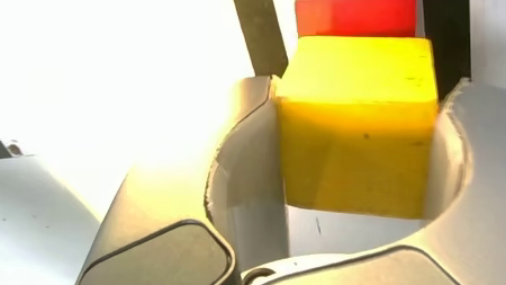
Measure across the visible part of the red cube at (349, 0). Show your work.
Actual span ≈ 4.0 cm
Edges: (296, 0), (417, 0)
Apparent span = 417 − 296 = 121 px
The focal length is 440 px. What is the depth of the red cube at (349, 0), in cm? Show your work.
Depth = focal length × actual span ÷ apparent span = 440 × 4.0 ÷ 121 = 14.5 cm
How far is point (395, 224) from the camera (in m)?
0.252
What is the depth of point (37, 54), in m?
0.226
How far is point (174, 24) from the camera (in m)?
0.204
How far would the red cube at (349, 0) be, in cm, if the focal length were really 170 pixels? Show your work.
Depth = focal length × actual span ÷ apparent span = 170 × 4.0 ÷ 121 = 5.6 cm
